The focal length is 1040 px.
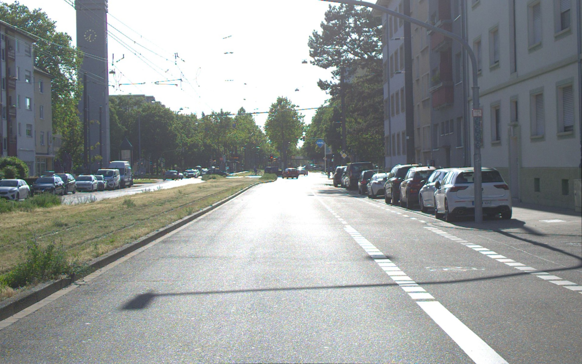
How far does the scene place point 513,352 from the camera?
8.56 meters

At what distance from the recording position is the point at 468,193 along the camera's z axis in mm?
27574

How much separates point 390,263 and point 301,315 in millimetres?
5877

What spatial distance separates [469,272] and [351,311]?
4.41m

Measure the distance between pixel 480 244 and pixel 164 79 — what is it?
1224 inches

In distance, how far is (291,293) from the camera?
12.6 metres

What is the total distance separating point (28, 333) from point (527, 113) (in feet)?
102

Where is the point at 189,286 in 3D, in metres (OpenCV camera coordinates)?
(-1.29, 1.39, 13.41)

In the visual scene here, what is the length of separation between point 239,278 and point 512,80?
29.1 m

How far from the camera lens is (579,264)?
1624cm

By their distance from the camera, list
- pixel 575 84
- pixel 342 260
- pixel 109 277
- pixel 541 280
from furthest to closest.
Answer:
pixel 575 84 > pixel 342 260 > pixel 109 277 > pixel 541 280

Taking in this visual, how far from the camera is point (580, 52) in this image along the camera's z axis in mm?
31435

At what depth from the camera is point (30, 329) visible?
993 centimetres

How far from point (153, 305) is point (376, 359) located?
388cm

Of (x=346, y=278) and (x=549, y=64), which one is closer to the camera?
(x=346, y=278)

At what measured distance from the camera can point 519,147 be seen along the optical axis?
39.9m

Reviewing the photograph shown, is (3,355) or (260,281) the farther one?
(260,281)

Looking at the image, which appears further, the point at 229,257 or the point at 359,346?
the point at 229,257

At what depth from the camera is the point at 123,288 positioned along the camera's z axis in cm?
1334

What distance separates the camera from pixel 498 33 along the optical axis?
43748 mm

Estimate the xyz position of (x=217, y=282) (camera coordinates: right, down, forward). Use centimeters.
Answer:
(-95, 138, 1384)

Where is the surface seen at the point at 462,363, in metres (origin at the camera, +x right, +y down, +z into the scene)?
(1.35, 1.43, 8.09)

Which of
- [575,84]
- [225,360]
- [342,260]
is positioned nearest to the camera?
[225,360]
